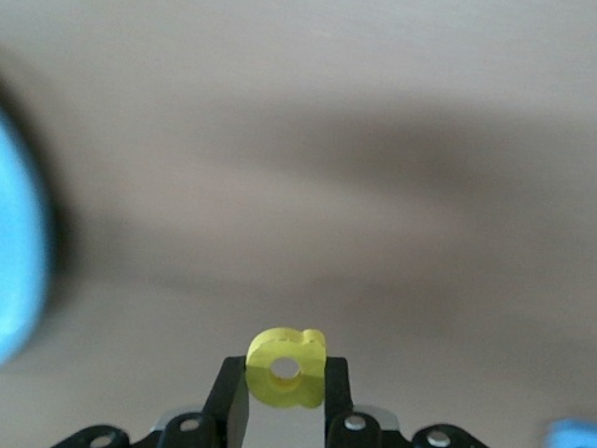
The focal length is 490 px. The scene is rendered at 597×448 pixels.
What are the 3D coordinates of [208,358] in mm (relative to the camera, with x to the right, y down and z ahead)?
(-47, 71, 261)

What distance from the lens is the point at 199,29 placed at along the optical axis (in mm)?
202

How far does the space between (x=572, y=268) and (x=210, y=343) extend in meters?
0.18

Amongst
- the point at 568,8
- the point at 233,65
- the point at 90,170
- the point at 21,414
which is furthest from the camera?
the point at 21,414

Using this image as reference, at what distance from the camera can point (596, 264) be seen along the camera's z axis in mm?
200

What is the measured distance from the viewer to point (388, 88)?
0.634 feet

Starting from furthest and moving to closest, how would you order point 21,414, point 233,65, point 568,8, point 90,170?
point 21,414, point 90,170, point 233,65, point 568,8

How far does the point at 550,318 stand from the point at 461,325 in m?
0.04

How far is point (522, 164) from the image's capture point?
19.3 cm

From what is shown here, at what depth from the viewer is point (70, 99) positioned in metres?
0.23

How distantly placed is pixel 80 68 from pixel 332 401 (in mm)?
182

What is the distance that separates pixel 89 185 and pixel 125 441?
155 mm

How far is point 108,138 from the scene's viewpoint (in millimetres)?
228

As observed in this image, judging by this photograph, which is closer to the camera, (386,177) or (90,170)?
(386,177)

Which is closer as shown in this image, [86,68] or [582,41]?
[582,41]

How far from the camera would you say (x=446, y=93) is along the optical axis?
0.19m

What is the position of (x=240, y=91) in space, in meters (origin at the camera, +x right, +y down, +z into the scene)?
(-0.025, -0.057, 0.207)

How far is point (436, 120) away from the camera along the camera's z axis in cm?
19.4

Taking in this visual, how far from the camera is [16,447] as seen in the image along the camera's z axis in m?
0.32

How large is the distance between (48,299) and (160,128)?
12.3 centimetres

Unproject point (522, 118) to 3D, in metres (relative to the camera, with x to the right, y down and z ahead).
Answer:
(0.089, -0.042, 0.187)

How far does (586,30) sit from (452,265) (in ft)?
0.35

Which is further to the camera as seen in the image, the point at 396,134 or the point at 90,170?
the point at 90,170
